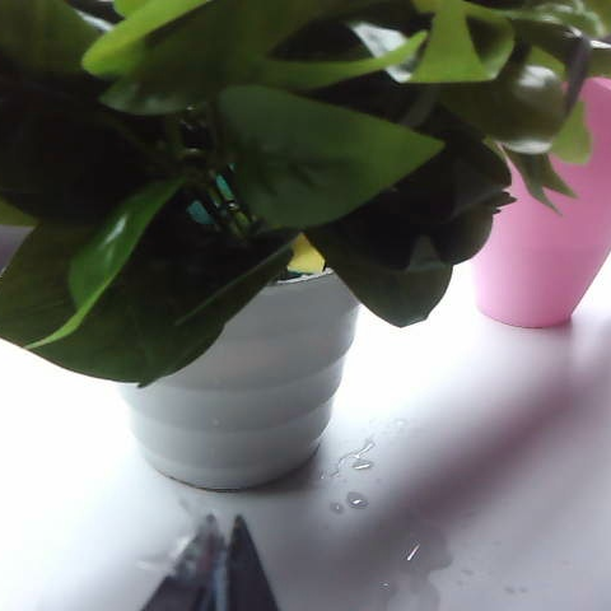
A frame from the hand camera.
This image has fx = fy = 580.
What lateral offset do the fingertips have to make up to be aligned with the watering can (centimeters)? right: 20.7
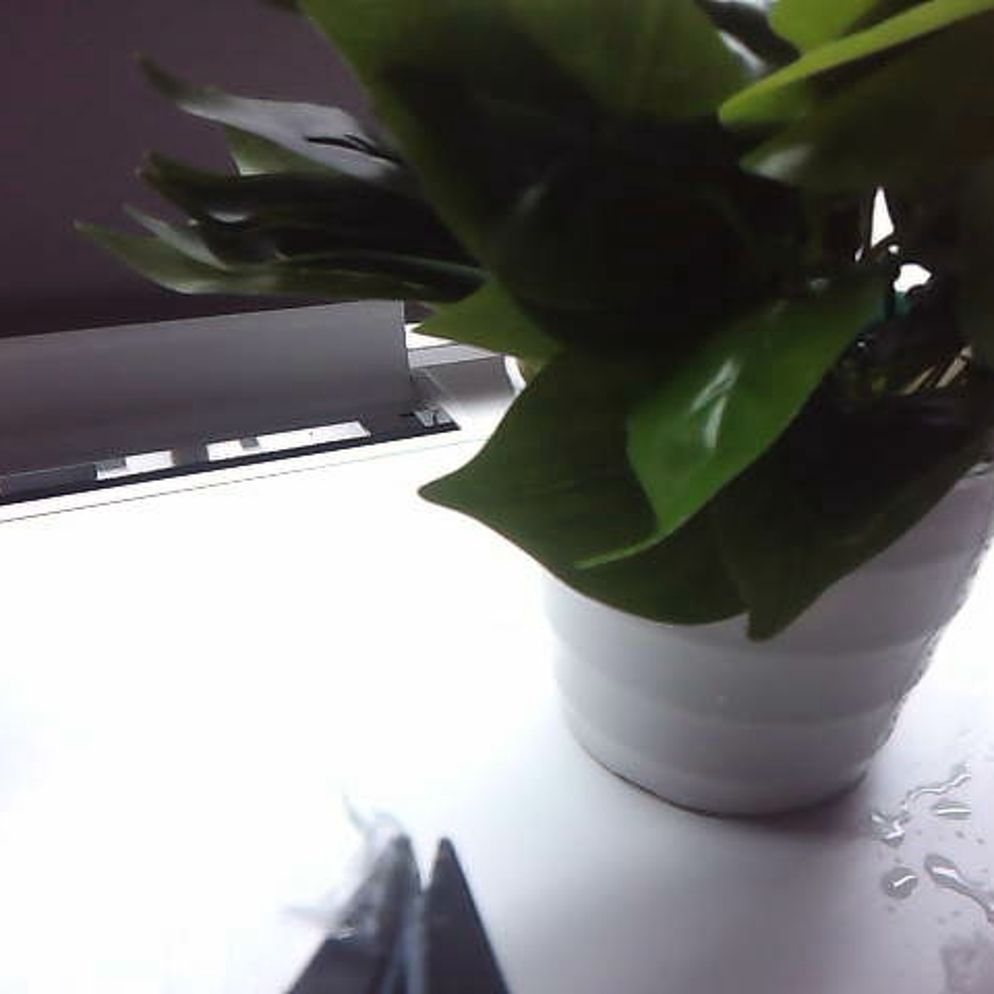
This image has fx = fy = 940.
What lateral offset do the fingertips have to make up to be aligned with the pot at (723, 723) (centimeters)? right: 7.1
